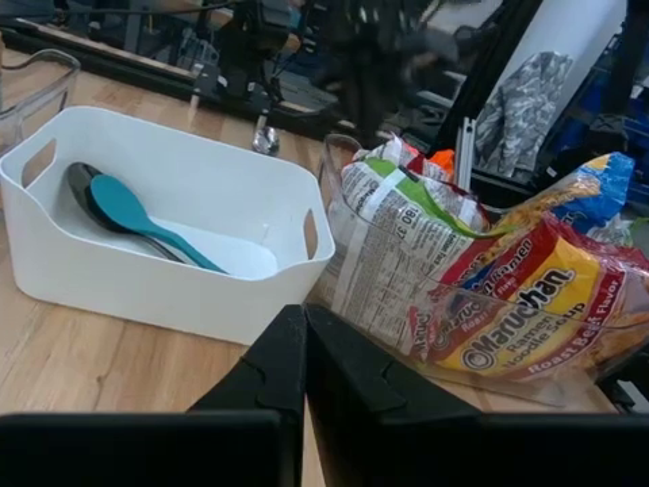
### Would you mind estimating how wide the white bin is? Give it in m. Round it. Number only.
0.19

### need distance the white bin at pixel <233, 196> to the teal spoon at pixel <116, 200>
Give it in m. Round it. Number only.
0.10

